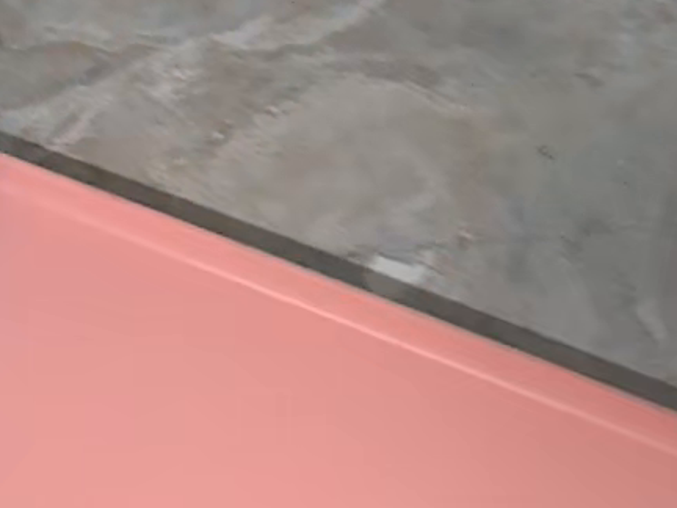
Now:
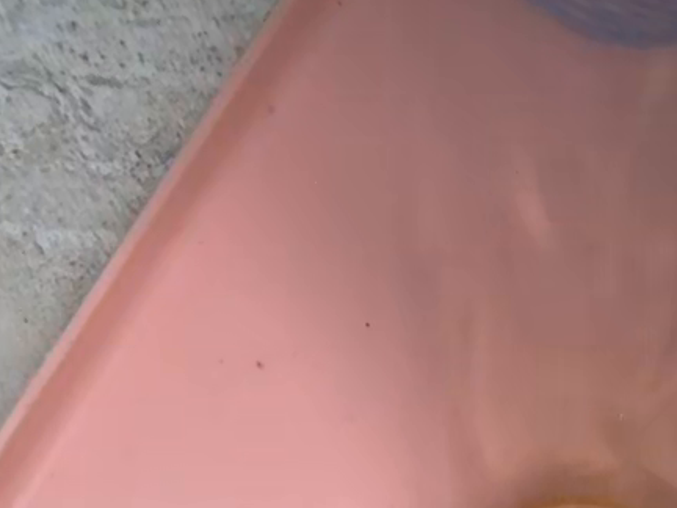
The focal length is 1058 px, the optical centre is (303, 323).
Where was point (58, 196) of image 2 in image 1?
out of view
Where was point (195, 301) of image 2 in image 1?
out of view
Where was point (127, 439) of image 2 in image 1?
out of view
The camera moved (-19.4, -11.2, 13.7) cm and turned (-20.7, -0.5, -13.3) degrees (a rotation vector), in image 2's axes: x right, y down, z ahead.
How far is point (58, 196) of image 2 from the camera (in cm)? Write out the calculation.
Same point in image 1: out of view, so can't triangulate
Estimated depth ≈ 20.7 cm
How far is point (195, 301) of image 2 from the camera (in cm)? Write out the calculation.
Same point in image 1: out of view, so can't triangulate
Estimated depth ≈ 20.5 cm
